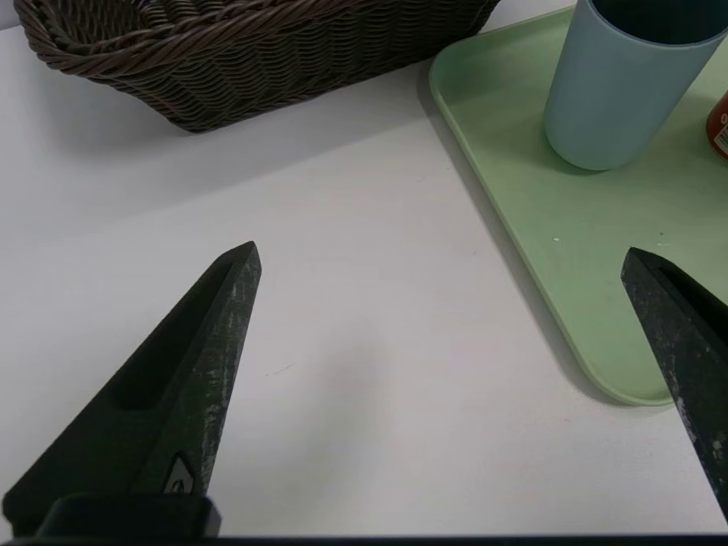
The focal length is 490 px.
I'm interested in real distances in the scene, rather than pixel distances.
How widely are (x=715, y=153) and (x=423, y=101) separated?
0.632 feet

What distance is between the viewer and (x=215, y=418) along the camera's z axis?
94mm

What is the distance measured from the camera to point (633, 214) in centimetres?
28.3

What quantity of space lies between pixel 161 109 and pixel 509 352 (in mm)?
256

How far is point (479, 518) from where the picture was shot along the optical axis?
229 millimetres

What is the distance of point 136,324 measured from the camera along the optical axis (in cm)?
28.9

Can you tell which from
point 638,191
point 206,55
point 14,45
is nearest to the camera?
point 206,55

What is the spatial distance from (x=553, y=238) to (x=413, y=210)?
0.086 meters

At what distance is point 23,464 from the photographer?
0.263 meters

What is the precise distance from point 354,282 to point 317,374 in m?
0.057

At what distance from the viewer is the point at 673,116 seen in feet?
1.014

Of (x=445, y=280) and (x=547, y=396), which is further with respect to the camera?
(x=445, y=280)

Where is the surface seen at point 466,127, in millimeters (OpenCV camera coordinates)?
(69, -97, 320)

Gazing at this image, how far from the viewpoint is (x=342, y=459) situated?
247 mm

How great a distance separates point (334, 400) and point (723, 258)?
236 millimetres

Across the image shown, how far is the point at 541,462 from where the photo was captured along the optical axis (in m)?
0.236

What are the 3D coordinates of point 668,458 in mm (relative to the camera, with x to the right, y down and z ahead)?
(152, 92, 230)

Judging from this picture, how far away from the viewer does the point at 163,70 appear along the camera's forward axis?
0.254 metres

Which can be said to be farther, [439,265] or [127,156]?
[127,156]

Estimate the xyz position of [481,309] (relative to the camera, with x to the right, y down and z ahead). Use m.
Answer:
(0.066, 0.021, 0.271)

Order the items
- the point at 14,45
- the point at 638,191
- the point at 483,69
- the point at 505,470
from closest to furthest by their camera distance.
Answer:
the point at 505,470
the point at 638,191
the point at 483,69
the point at 14,45

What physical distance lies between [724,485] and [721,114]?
28.5cm

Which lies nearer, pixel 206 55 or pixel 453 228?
pixel 206 55
